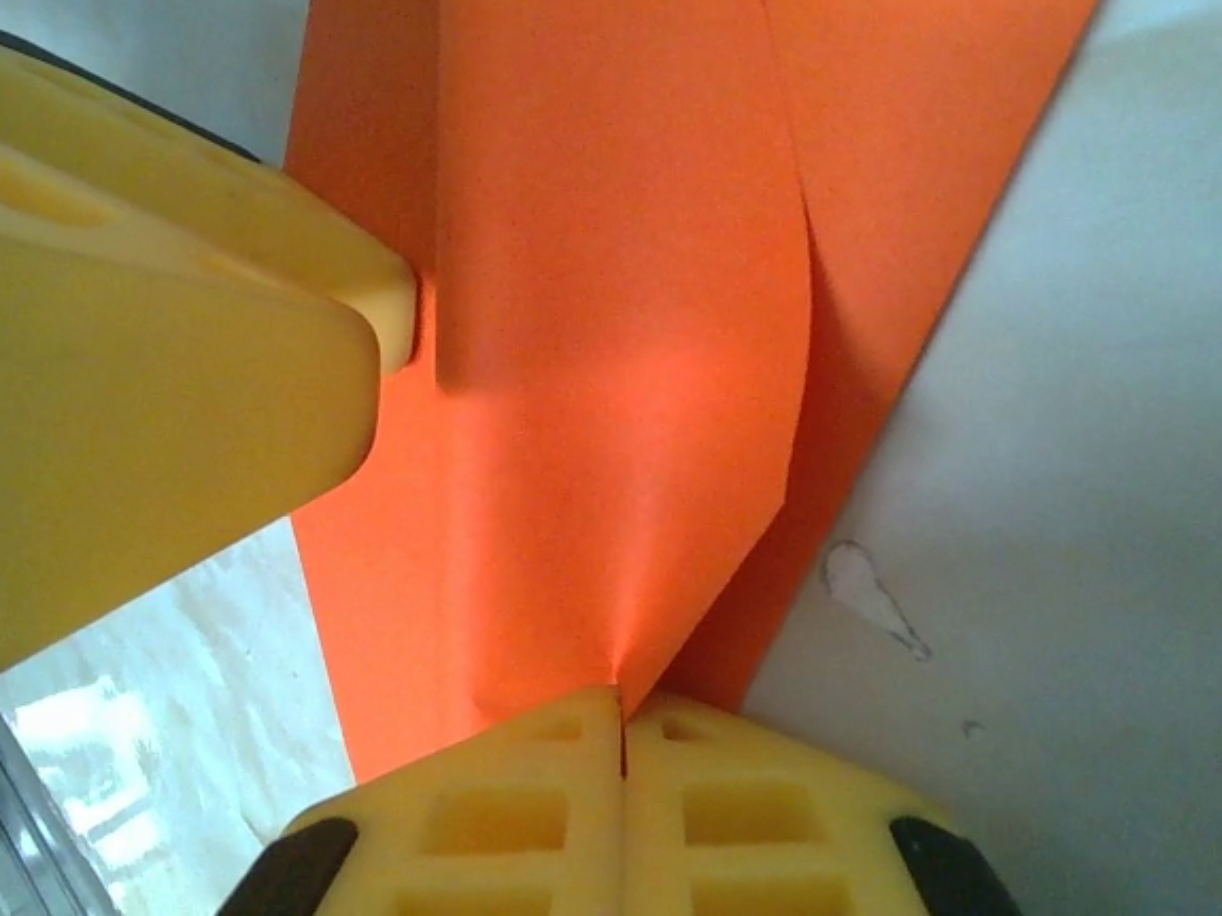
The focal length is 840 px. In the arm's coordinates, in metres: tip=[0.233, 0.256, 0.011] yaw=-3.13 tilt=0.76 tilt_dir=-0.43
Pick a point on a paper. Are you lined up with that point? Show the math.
Paper: at (615, 321)
Where the gripper would land, going straight down: (634, 722)
Error right in the picture ≈ 0.002 m
Error up in the picture ≈ 0.046 m
Picture right, in the arm's axes = (cos(yaw), sin(yaw)) = (cos(-3.13), sin(-3.13)) = (-1.000, -0.012)
Picture up, in the arm's axes = (-sin(yaw), cos(yaw)) = (0.012, -1.000)
Move = error right × picture right + error up × picture up = 0.002 × (-1.000, -0.012) + 0.046 × (0.012, -1.000) = (-0.001, -0.046) m
New position = tip + move = (0.233, 0.256) + (-0.001, -0.046) = (0.232, 0.210) m
Length of the move = √((-0.001)² + (-0.046)²) = 0.046 m
Lined up (within 0.02 m)? 0.046 ≥ 0.02, so no
